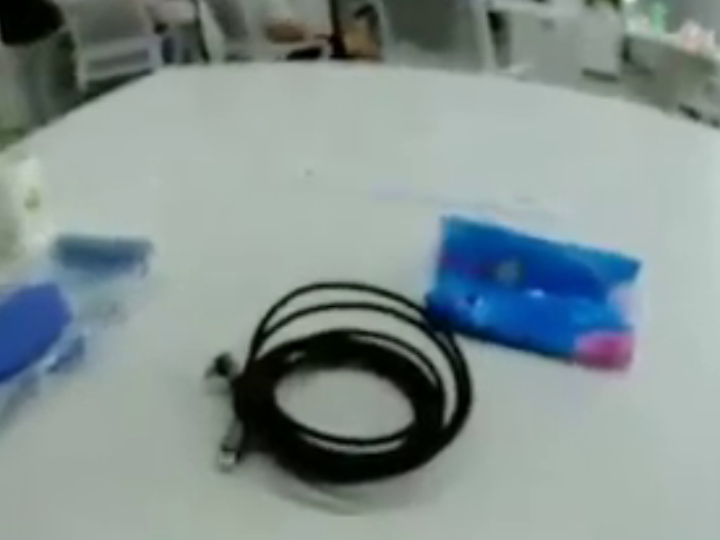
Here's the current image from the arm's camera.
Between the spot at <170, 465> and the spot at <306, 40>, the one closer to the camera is the spot at <170, 465>.
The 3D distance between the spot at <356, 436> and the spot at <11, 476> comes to 16.9 centimetres.
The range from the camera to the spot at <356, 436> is 24.6 centimetres.
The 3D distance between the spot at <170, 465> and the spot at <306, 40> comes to 243.6 centimetres.
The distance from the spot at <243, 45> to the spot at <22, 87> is 184.6 centimetres.
